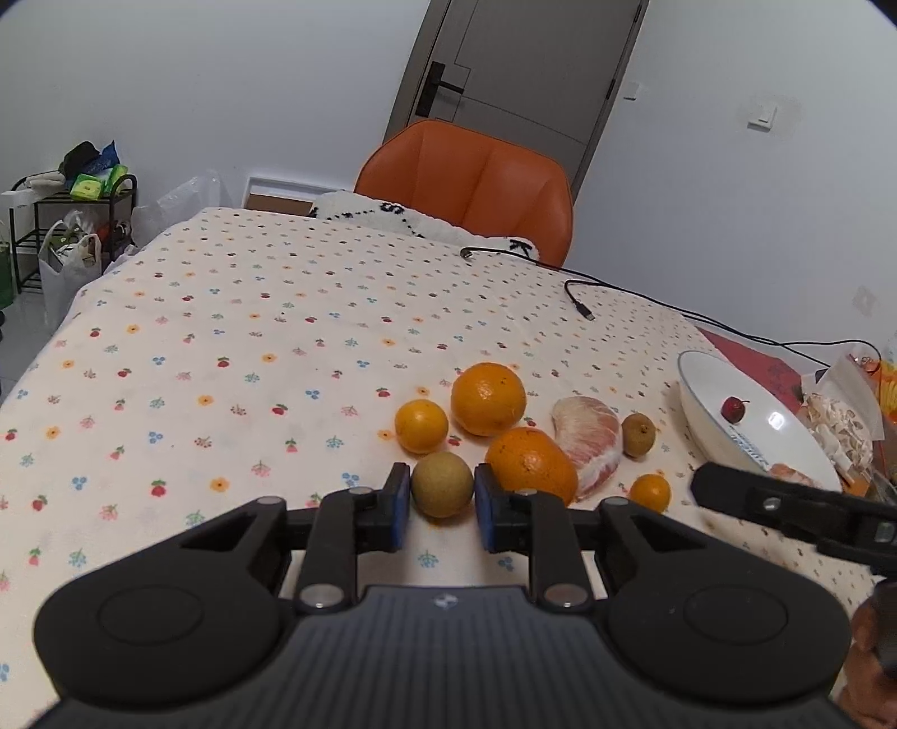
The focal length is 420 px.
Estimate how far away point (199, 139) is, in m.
1.22
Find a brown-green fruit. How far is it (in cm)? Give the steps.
Position in the image: (441, 484)
Endpoints: (441, 451), (444, 519)
Size in the image = √((444 - 441)² + (519 - 451)²) = 68 px
Real size ≈ 2.6 cm
Distance = focal length × real size / size in the image = 420 × 2.6 / 68 = 16.1 cm
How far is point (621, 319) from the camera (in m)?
0.47
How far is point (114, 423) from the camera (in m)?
0.14
